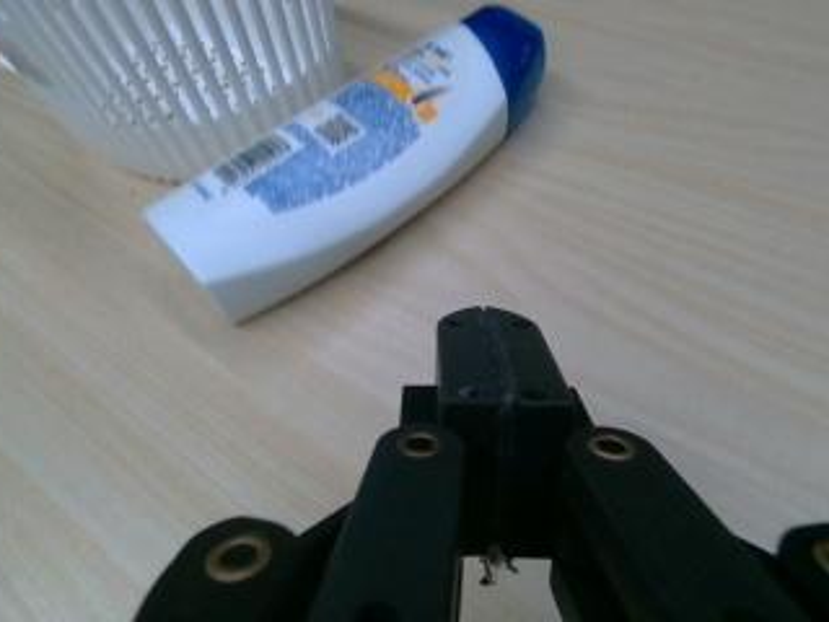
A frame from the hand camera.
Query: Which way, left or right in the image, would the bottle located at (273, 218) be shoved if the blue cap located at (514, 42) were pushed straight into it?
Result: Left
Query: In the camera image, which one lacks the other on its right side: the blue cap located at (514, 42) or the bottle located at (273, 218)?
Result: The blue cap
